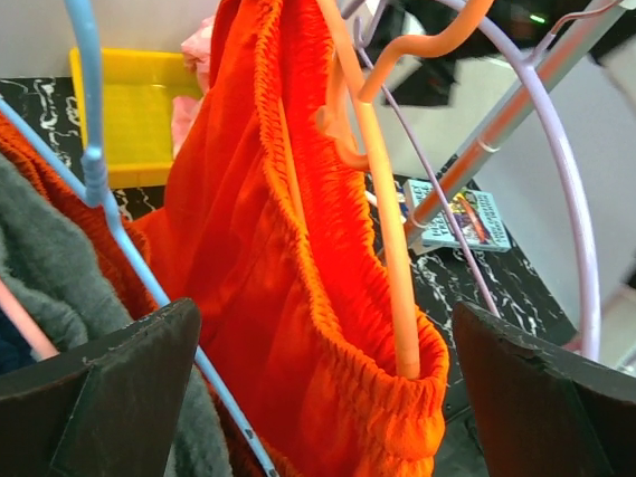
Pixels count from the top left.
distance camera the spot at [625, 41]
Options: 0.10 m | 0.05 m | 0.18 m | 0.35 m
0.35 m
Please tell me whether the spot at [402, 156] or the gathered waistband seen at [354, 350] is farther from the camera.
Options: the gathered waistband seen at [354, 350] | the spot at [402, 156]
the spot at [402, 156]
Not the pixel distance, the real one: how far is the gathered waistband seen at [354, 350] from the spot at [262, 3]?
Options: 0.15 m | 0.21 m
0.21 m
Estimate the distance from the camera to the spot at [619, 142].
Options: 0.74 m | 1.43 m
0.74 m
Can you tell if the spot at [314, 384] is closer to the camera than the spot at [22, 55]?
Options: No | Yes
Yes
